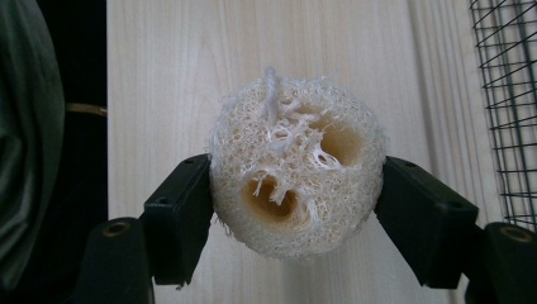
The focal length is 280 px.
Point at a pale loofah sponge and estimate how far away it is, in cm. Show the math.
Position in the image: (299, 139)
Endpoints: (278, 256), (311, 81)
Span in pixels = √((311 - 278)² + (256 - 81)²) = 178 px
True span ≈ 5.6 cm
Distance from the camera = focal length · true span / span in pixels = 280 · 5.6 / 178 = 8.8 cm
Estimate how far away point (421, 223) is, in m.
0.07
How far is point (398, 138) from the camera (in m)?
0.17
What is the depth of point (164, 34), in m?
0.19
